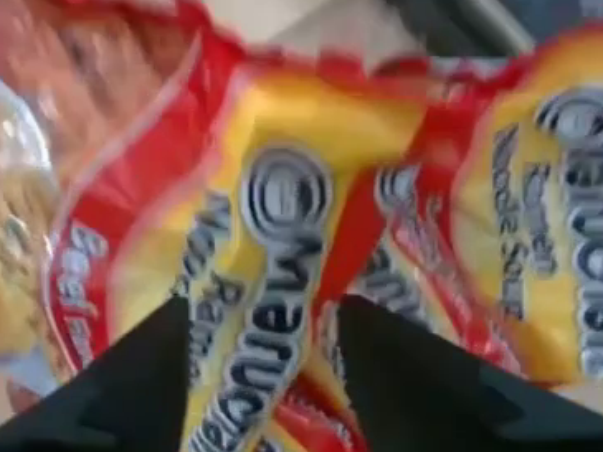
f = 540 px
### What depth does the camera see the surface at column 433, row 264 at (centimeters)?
16.9

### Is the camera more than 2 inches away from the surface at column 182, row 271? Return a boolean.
True

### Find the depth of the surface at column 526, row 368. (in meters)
0.183

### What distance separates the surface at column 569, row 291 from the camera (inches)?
7.0

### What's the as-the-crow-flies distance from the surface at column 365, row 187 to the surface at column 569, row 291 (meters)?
0.098

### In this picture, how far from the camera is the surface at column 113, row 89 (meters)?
0.111

